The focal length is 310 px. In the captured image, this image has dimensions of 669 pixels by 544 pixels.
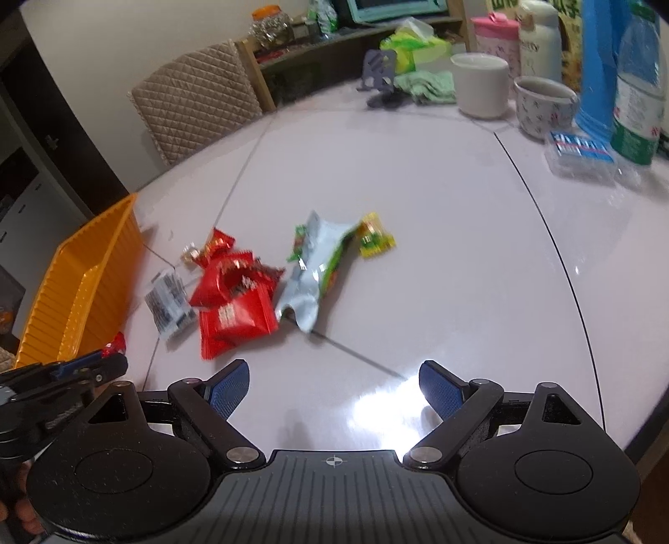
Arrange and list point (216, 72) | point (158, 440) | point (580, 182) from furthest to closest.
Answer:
point (216, 72) > point (580, 182) > point (158, 440)

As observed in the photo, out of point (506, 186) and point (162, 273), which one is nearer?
point (506, 186)

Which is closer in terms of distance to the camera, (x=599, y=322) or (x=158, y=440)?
(x=158, y=440)

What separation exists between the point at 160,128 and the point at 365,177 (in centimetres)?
102.2

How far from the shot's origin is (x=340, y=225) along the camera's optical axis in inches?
11.42

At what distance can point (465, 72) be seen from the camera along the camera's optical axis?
31.9 cm

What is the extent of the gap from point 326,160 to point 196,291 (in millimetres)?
245

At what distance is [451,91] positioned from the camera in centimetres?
40.6

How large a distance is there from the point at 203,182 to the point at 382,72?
346 mm

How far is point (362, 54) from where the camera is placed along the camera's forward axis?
3.832 feet

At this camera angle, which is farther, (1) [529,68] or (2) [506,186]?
(1) [529,68]

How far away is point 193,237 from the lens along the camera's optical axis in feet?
1.223

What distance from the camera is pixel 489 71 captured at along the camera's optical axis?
0.300 metres

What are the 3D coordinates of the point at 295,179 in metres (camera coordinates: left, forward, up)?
(0.050, 0.382, 0.141)

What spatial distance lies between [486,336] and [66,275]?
0.593m

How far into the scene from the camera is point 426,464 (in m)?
0.055

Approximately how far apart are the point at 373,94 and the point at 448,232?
1.295 ft

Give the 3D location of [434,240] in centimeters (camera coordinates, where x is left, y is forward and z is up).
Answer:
(-8.9, 26.6, 4.4)

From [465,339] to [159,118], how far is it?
48.20 inches

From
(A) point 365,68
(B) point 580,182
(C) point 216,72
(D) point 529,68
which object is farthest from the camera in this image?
(C) point 216,72

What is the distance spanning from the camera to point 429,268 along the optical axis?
0.822 ft

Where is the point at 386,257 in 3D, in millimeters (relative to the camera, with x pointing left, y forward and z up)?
(-46, 269, 28)

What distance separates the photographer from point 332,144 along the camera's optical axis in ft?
1.362
